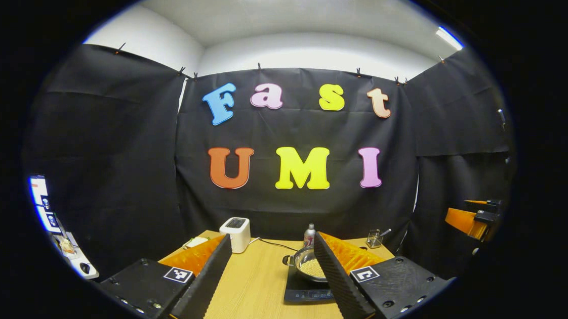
Q1. depth check: the point at [214, 129] vs the point at [204, 261], which is farther
Tell me briefly.
A1. The farther one is the point at [214, 129].

Q2. Judging from the image, how far is the point at [347, 268] from the point at [204, 261] (m)? Tell me briefly.
A2. Roughly 0.096 m.

Q3. How far from the camera would you say the point at [199, 123] is (m)? Tell me briefly.
A3. Roughly 1.006 m.

Q4. Tell me which of the point at [186, 172] and the point at [343, 273] is more distant from the lens. Tell me briefly.
A4. The point at [186, 172], it's more distant.

Q5. Is the point at [347, 268] in excess of 0.05 m from the lens? Write 1 for yes and 0 for no.
A5. 1

Q6. I'm wondering how far the point at [391, 91] is from the point at [343, 273]. Measure in m. Tell me briefly.
A6. I'd say 1.390 m.

Q7. Find the depth of the point at [391, 91]. Measure in m. Tell me briefly.
A7. It's roughly 0.959 m from the lens.

